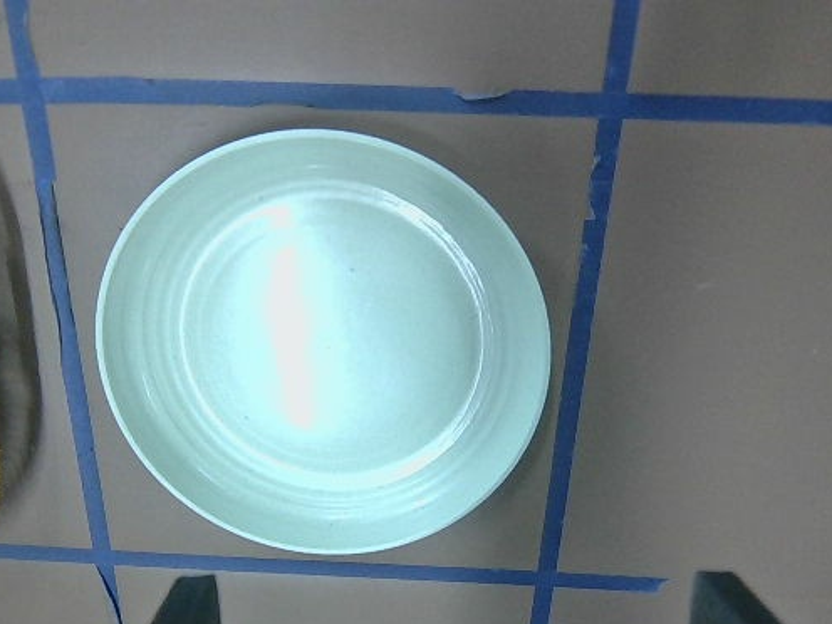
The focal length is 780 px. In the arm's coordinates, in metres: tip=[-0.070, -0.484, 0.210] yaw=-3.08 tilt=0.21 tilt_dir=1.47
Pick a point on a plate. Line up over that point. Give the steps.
Plate: at (322, 322)
Spot straight below the gripper: (448, 300)
Offset right in the picture ≈ -0.056 m
Offset up in the picture ≈ -0.010 m
Picture right, in the arm's axes = (cos(yaw), sin(yaw)) = (cos(-3.08), sin(-3.08)) = (-0.998, -0.062)
Picture up, in the arm's axes = (-sin(yaw), cos(yaw)) = (0.062, -0.998)
Move = offset right × picture right + offset up × picture up = -0.056 × (-0.998, -0.062) + (-0.010) × (0.062, -0.998) = (0.055, 0.013) m
Goal = tip + move = (-0.070, -0.484) + (0.055, 0.013) = (-0.015, -0.471) m
Length of the move = √(0.055² + 0.013²) = 0.057 m
Lined up before moving (within 0.02 m)? 0.057 ≥ 0.02, so no
